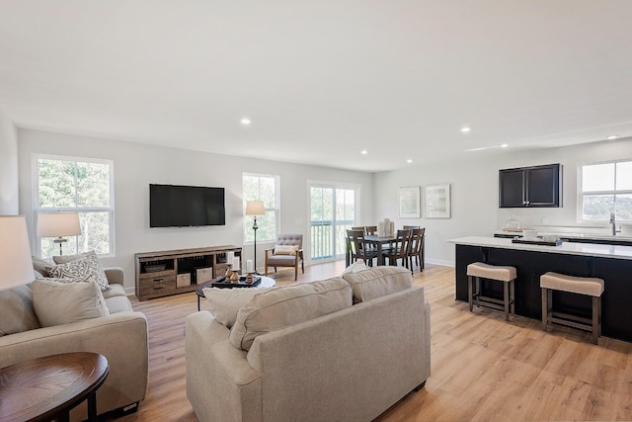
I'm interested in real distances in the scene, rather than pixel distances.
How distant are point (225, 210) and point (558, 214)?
5965 millimetres

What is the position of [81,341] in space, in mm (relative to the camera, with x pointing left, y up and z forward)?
(1363, -758, 1753)

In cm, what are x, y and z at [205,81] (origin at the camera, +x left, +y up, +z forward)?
(92, 108, 252)

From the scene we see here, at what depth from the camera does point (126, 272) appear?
4.64 metres

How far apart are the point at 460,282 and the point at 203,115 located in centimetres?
396

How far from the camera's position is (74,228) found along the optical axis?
3.50 meters

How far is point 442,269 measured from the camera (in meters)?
6.44

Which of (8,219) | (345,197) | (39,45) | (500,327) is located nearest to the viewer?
(8,219)

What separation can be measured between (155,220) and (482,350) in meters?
4.73

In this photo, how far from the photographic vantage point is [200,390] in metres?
1.70

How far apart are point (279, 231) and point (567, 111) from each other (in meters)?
5.00

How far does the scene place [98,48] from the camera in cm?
202

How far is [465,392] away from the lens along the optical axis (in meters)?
2.13

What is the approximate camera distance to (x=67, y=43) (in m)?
1.96

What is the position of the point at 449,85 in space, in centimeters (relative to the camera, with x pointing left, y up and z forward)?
(-117, 110, 264)

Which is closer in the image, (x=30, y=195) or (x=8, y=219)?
(x=8, y=219)

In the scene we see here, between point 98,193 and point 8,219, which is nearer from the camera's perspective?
point 8,219

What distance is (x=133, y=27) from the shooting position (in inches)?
70.1

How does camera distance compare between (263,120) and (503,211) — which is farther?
(503,211)

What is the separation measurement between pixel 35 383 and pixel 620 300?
4.53m

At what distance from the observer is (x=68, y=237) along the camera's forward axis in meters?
4.29

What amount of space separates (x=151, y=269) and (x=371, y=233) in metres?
4.58

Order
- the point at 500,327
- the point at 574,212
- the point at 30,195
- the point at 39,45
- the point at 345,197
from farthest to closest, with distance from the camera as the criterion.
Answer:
1. the point at 345,197
2. the point at 574,212
3. the point at 30,195
4. the point at 500,327
5. the point at 39,45
